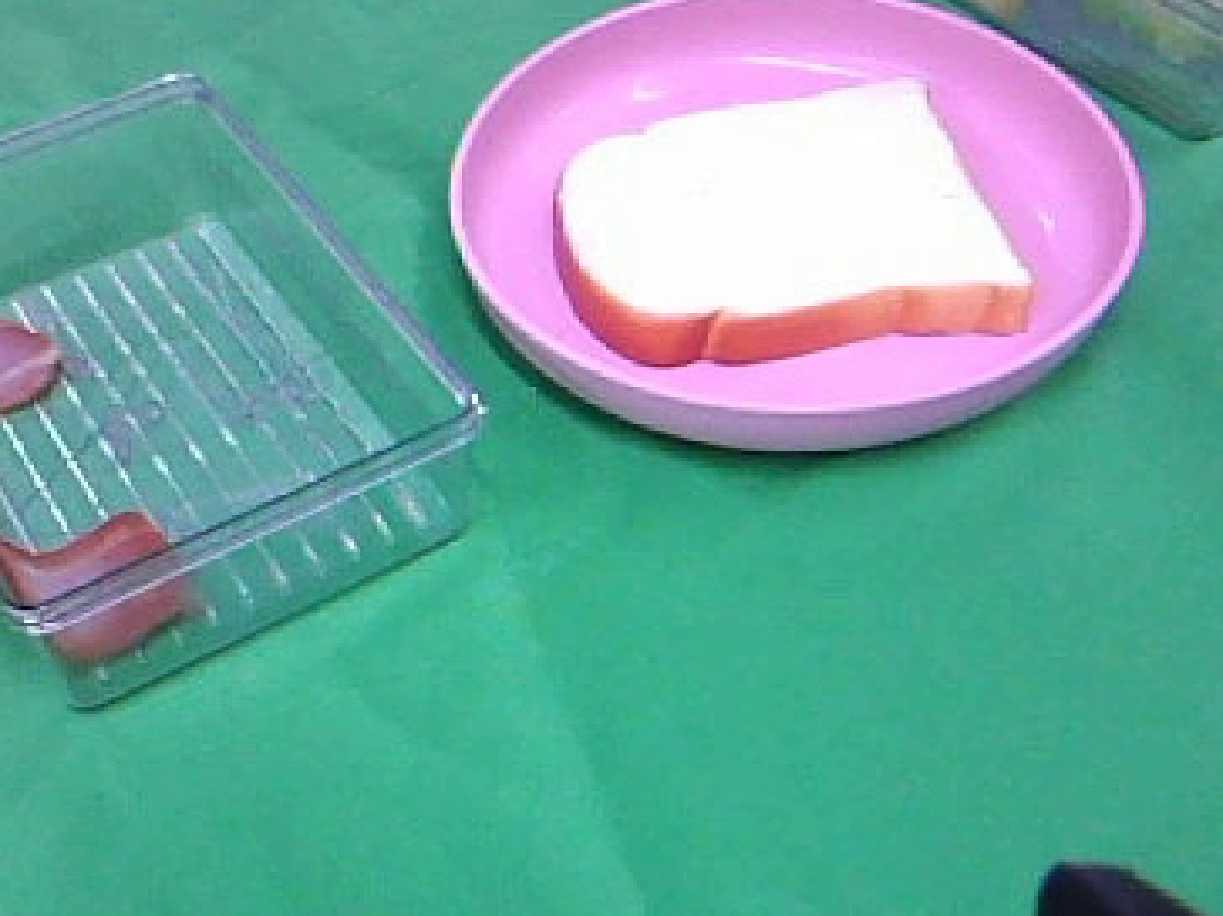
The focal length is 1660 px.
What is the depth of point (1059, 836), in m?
0.40
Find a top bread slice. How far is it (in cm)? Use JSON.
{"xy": [803, 223], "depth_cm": 50.6}
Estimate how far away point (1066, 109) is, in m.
0.53
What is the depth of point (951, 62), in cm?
56.0
